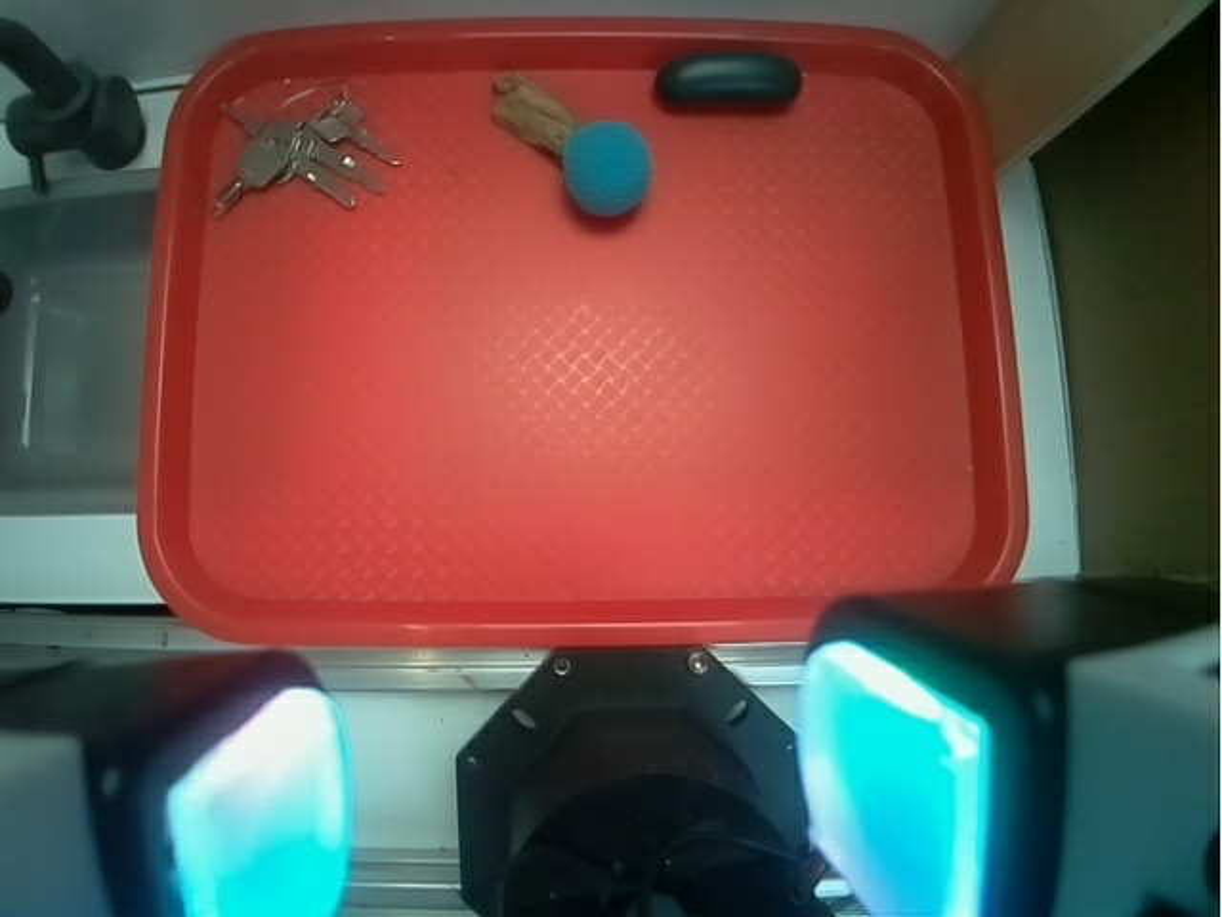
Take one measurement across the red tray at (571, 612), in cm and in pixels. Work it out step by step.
Real size ≈ 40.3 cm
Edge pixels: (147, 333), (1011, 333)
Size in pixels = 1011 - 147 = 864 px
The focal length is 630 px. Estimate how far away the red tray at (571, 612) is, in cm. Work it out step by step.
Distance from the camera = focal length · real size / size in pixels = 630 · 40.3 / 864 = 29.4 cm
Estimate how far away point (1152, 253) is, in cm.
24.6
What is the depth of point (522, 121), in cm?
29.6
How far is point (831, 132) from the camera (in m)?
0.308
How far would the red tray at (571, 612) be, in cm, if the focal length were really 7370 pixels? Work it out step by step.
Distance from the camera = focal length · real size / size in pixels = 7370 · 40.3 / 864 = 343.8 cm
